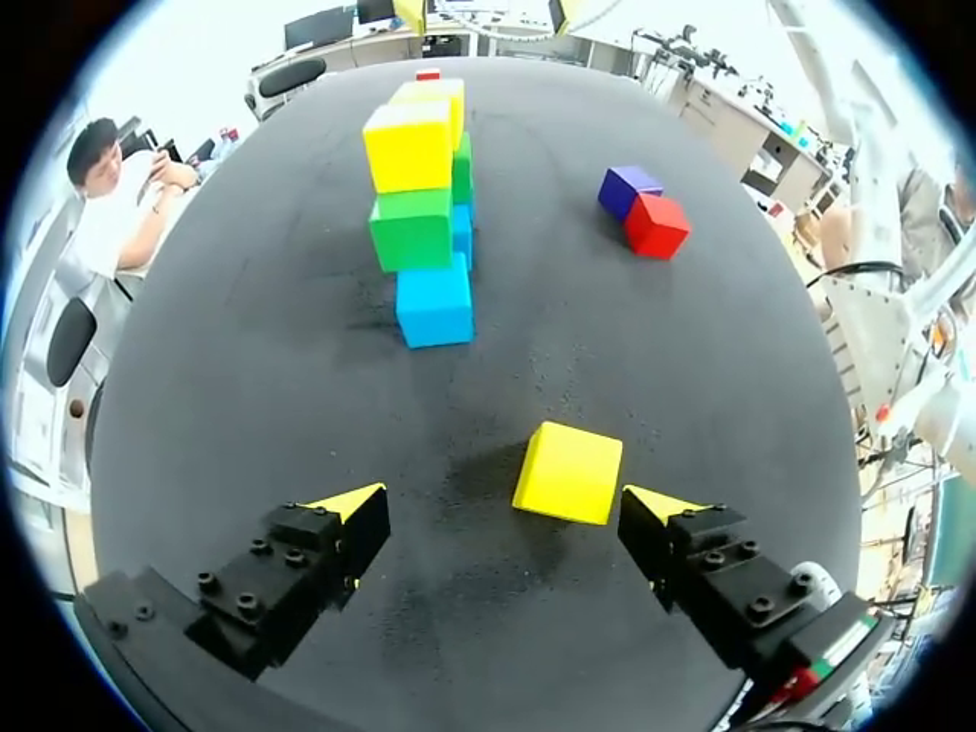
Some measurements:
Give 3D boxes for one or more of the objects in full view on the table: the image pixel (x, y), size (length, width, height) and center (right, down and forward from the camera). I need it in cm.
blue cube: [433, 305]; [3.0, 2.9, 3.1]; [-2.3, -2.6, 14.1] cm

